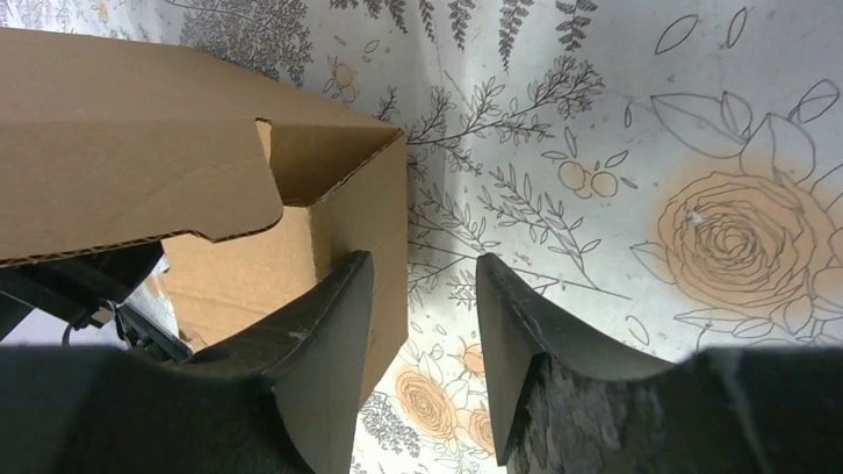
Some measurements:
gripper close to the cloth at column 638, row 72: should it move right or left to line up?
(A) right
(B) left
A
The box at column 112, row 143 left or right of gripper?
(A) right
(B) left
B
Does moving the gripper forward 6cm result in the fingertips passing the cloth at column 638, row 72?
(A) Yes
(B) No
A
